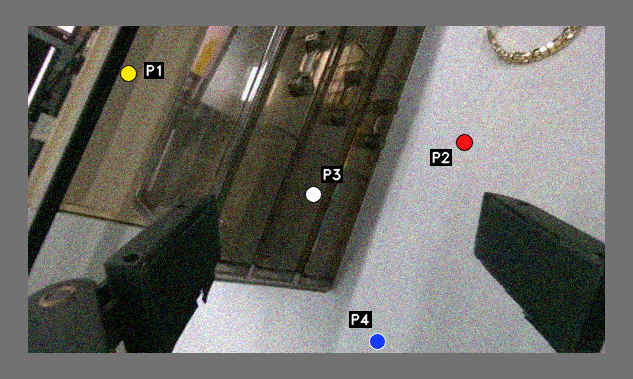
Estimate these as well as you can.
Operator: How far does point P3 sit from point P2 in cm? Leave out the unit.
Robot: 9.5
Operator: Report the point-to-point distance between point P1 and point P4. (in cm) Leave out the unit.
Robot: 124.7
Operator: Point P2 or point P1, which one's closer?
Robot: point P2
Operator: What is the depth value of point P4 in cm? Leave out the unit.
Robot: 17.5
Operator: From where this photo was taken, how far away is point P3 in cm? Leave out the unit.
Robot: 17.9
